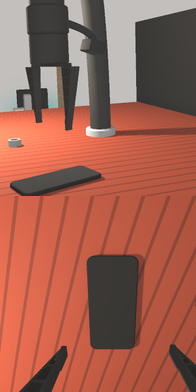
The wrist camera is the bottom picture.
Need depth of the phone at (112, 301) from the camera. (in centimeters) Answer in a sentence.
In this image, the depth of the phone at (112, 301) is roughly 24.1 centimeters.
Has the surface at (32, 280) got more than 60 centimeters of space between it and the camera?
Nope.
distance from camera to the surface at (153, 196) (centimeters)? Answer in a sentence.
Relative to the camera, the surface at (153, 196) sits at a depth of 20.2 centimeters.
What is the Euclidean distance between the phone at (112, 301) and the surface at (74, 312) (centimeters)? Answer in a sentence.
A straight line from the phone at (112, 301) to the surface at (74, 312) would be 6.8 centimeters long.
